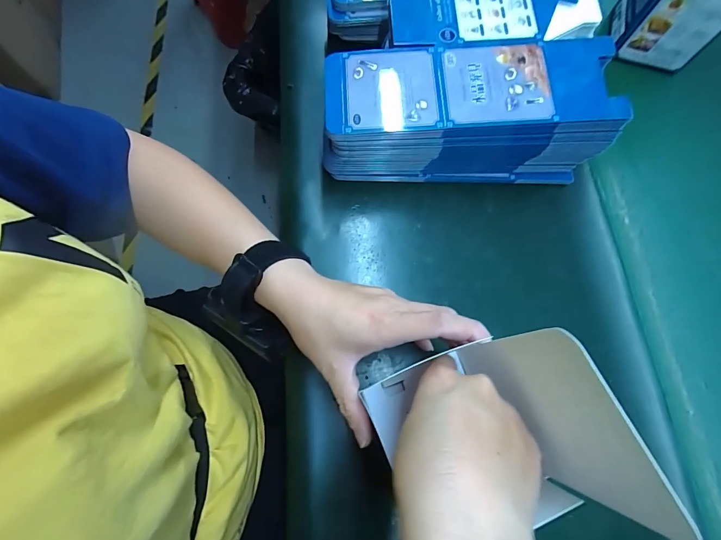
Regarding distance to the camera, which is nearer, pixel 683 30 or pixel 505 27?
pixel 505 27

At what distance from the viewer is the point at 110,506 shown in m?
0.161

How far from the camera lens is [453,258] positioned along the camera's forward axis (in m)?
0.333

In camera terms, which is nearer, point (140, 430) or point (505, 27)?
point (140, 430)

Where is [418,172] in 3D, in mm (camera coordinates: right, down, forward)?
(57, -95, 340)

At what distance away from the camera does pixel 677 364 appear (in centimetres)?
31.0

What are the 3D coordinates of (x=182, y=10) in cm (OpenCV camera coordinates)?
(-66.6, -97.7, 130.7)

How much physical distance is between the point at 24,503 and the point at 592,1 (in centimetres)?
48.8

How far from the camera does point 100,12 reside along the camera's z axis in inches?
51.13

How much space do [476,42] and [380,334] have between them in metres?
0.261

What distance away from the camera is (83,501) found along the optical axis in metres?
0.149

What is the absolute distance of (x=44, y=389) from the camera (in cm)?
15.0

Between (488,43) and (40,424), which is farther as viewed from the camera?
(488,43)

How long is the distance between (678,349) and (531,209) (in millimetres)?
182

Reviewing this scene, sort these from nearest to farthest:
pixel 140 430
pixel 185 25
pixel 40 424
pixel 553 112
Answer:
pixel 40 424, pixel 140 430, pixel 553 112, pixel 185 25

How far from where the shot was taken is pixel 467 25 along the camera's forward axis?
0.983 feet

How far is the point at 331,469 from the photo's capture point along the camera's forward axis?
285 millimetres

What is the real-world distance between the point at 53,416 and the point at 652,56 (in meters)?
0.596

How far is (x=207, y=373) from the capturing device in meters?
0.345

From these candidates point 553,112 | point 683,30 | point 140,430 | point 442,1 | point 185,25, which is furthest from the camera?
point 185,25

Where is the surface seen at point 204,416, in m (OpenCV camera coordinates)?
(-0.145, 0.136, 0.322)

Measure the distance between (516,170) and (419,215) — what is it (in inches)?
4.08

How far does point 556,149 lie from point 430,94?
12.3cm
